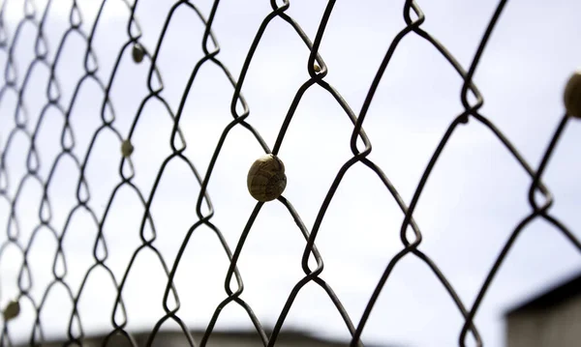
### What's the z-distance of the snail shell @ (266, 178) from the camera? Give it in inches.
14.1

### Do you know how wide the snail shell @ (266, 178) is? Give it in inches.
0.5

